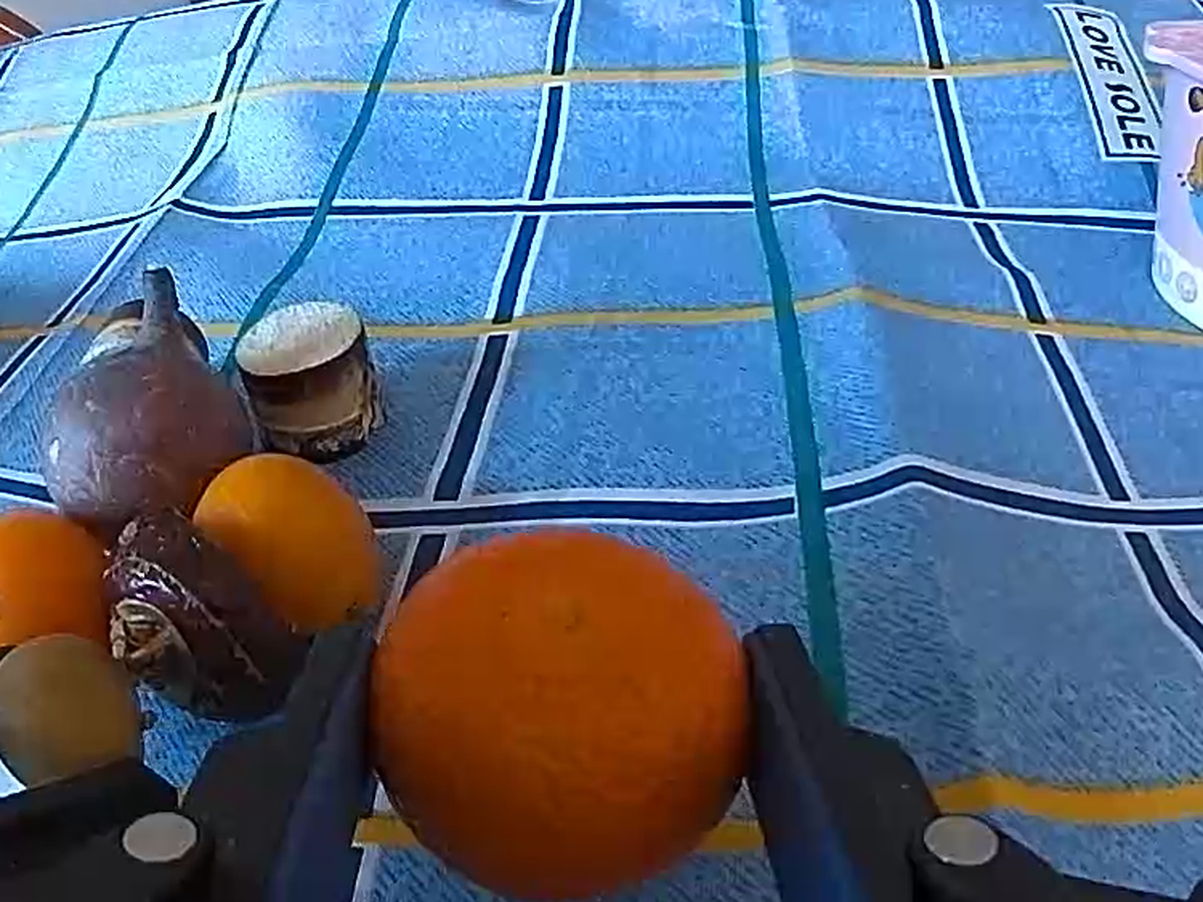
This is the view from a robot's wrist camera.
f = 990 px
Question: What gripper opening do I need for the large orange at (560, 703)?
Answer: 4.2 cm

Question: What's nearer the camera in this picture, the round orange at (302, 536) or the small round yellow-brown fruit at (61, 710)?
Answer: The small round yellow-brown fruit

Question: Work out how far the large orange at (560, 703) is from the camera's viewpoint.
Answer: 9.9 cm

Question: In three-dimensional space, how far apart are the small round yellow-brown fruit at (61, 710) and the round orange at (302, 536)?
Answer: 5.7 cm

